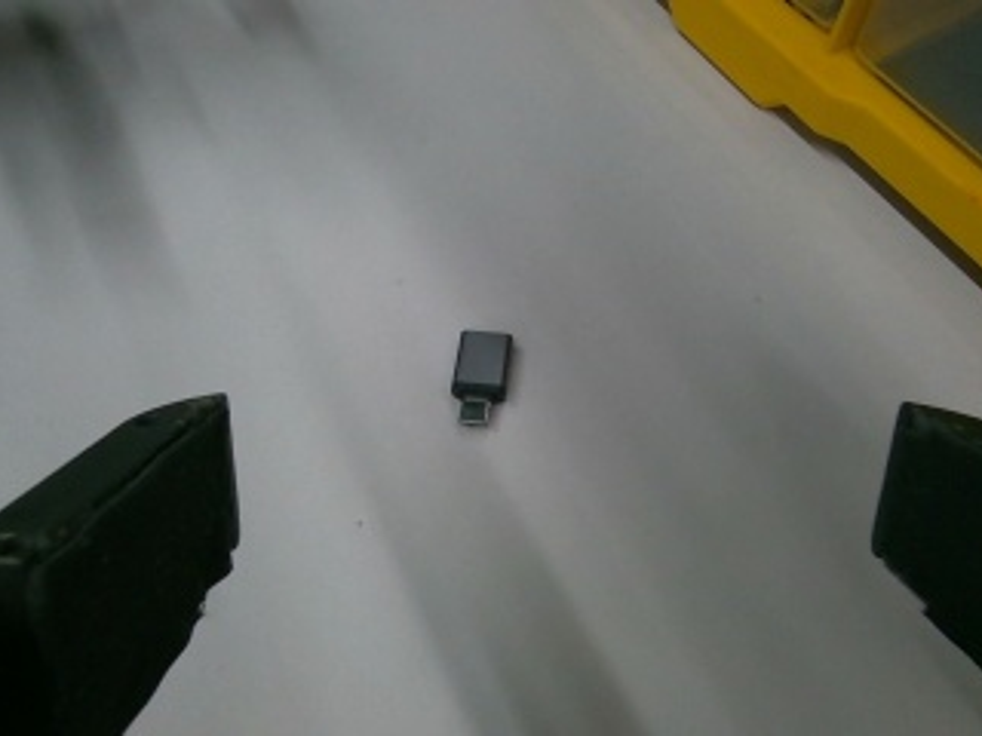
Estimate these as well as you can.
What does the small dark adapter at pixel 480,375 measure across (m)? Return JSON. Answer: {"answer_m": 0.014}
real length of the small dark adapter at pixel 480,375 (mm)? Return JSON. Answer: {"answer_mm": 26}
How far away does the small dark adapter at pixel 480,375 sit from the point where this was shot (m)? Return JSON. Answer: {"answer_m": 0.179}
